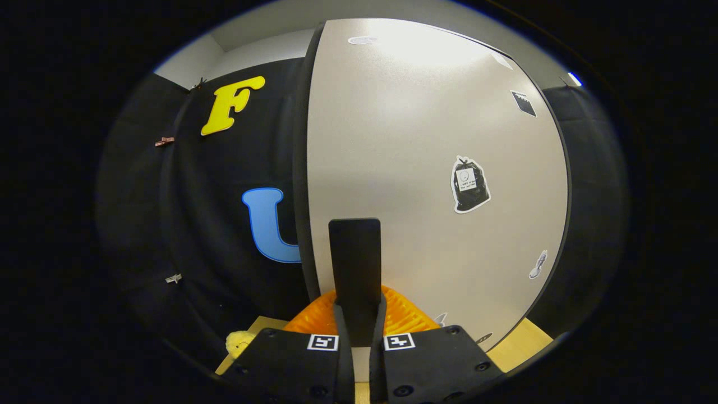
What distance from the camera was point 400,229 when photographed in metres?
0.133

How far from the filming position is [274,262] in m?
0.529

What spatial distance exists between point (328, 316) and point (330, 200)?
90mm

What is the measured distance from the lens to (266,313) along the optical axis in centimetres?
53.7

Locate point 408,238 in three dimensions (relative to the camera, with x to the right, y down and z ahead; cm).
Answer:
(3.4, 2.5, 13.4)

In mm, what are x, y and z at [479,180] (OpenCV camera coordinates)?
(96, -27, 129)

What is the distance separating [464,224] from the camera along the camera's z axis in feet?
0.439

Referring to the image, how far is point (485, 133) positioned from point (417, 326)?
0.576ft

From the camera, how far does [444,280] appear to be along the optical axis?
5.51 inches

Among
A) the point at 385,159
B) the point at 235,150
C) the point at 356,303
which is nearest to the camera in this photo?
the point at 356,303

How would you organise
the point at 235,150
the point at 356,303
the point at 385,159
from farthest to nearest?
the point at 235,150, the point at 385,159, the point at 356,303

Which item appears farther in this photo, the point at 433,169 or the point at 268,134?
the point at 268,134

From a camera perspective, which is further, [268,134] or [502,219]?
[268,134]

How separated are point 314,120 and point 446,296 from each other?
208mm

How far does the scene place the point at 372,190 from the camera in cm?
13.0

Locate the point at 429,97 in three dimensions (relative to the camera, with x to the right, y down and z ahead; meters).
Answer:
(0.056, -0.107, 0.119)

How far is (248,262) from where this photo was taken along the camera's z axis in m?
0.516

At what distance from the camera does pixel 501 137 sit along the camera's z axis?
0.403ft

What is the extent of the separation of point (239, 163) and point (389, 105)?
58.2 centimetres

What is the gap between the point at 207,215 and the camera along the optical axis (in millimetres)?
478

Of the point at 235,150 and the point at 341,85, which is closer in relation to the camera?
the point at 341,85

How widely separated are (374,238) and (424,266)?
66 mm

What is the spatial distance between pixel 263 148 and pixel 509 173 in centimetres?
63.2
